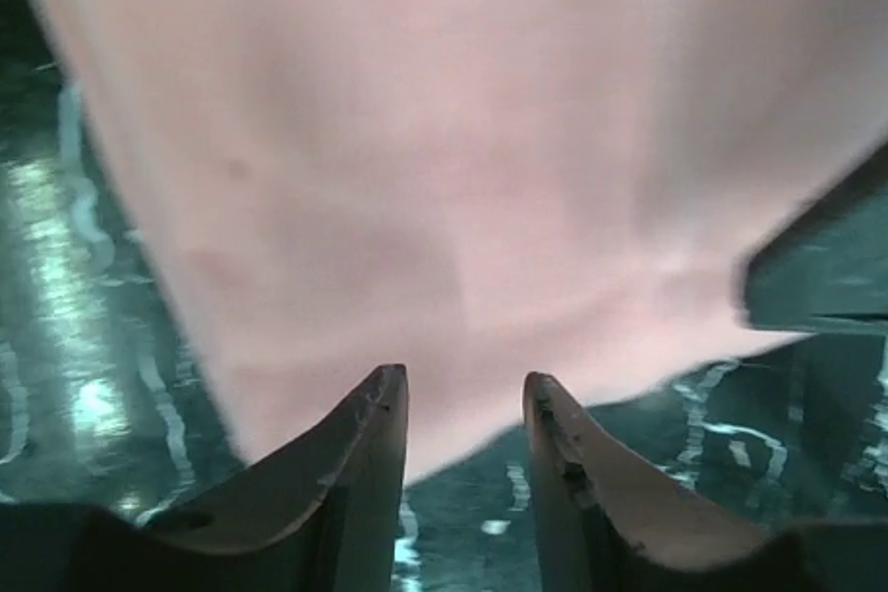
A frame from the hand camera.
> Is the pink cloth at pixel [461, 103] less than 65 mm away from the gripper tips or not?
No.
